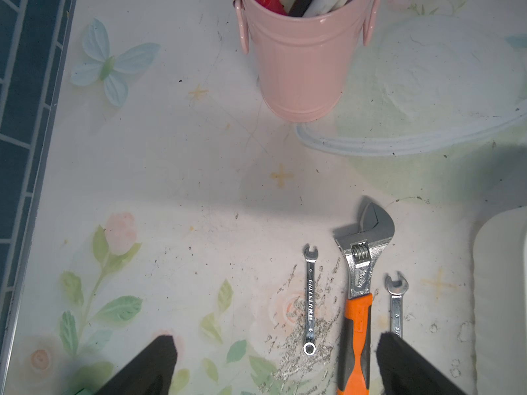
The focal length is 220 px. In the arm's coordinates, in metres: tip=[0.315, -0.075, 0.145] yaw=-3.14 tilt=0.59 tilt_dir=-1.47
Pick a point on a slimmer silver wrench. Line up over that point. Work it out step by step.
Slimmer silver wrench: pixel (310, 255)
Going straight down, the gripper lands at: (284, 278)
Error right in the picture ≈ 0.026 m
Error up in the picture ≈ 0.022 m
Picture right, in the arm's axes = (cos(yaw), sin(yaw)) = (cos(-3.14), sin(-3.14)) = (-1.000, -0.002)
Picture up, in the arm's axes = (-sin(yaw), cos(yaw)) = (0.002, -1.000)
Move = error right × picture right + error up × picture up = 0.026 × (-1.000, -0.002) + 0.022 × (0.002, -1.000) = (-0.026, -0.022) m
Goal = tip + move = (0.315, -0.075) + (-0.026, -0.022) = (0.289, -0.097) m
Length of the move = √((-0.026)² + (-0.022)²) = 0.034 m
Lined up to begin with (within 0.02 m)? 0.034 ≥ 0.02, so no
